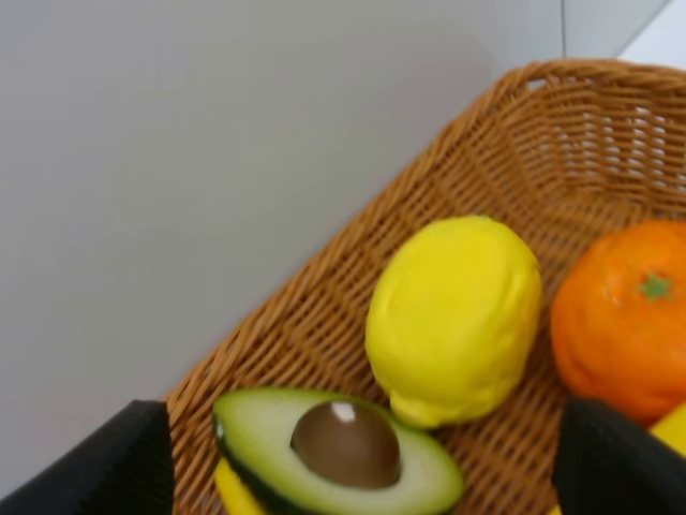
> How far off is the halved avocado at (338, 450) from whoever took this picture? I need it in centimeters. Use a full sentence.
From the viewpoint of this photo, the halved avocado at (338, 450) is 20.1 cm away.
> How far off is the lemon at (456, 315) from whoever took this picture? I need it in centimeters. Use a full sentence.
From the viewpoint of this photo, the lemon at (456, 315) is 21.9 cm away.
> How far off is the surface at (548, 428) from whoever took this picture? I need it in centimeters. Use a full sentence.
From the viewpoint of this photo, the surface at (548, 428) is 24.0 cm away.
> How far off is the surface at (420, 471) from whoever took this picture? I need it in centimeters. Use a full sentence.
From the viewpoint of this photo, the surface at (420, 471) is 20.9 cm away.
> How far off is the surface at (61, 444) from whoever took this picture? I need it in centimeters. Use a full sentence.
From the viewpoint of this photo, the surface at (61, 444) is 22.4 cm away.
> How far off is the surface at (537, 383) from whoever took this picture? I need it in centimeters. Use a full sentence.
From the viewpoint of this photo, the surface at (537, 383) is 25.2 cm away.
